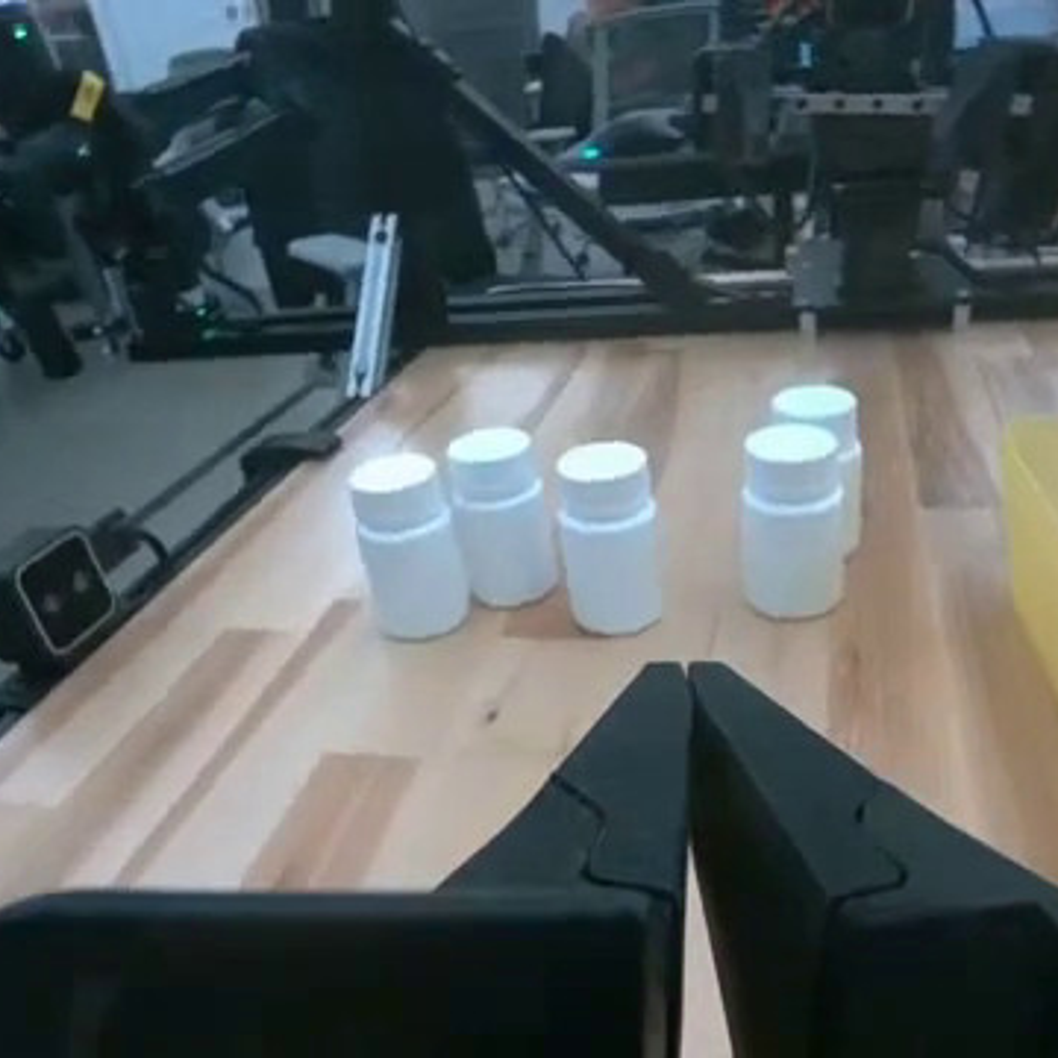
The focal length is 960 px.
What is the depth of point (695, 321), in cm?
73.8
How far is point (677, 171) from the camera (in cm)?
117.1
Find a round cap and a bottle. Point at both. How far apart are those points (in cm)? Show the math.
Round cap: pixel (601, 468), depth ≈ 36.6 cm
Bottle: pixel (797, 483), depth ≈ 35.8 cm
Offset in the image plane ≈ 7.4 cm
Depth offset = 36.6 - 35.8 = 0.8 cm
Distance = √(offset in the image plane² + depth offset²) = √(7.4² + 0.8²) = 7.4 cm
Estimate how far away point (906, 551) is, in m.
0.425
